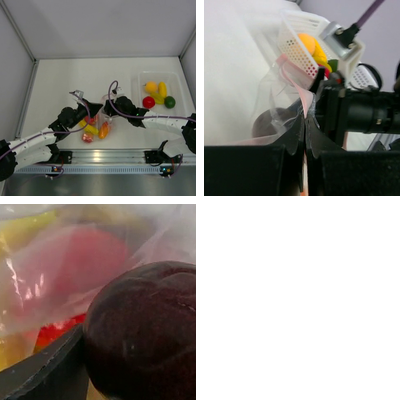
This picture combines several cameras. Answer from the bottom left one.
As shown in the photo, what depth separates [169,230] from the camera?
0.24 meters

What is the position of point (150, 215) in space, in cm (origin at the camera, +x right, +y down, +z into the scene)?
(3.4, -5.6, 23.6)

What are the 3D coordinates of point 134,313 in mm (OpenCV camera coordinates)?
(11, 3, 111)

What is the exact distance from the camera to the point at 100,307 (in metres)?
0.12

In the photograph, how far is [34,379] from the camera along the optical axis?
0.312 ft

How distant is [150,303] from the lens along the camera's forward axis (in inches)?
4.33

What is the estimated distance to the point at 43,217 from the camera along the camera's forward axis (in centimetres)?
24.5

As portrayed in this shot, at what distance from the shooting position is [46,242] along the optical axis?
240mm

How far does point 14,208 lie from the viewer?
0.836 ft

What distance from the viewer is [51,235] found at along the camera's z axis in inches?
9.44

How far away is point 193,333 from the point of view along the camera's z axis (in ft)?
0.34

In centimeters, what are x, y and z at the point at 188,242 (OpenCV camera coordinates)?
(5.8, -3.8, 23.4)
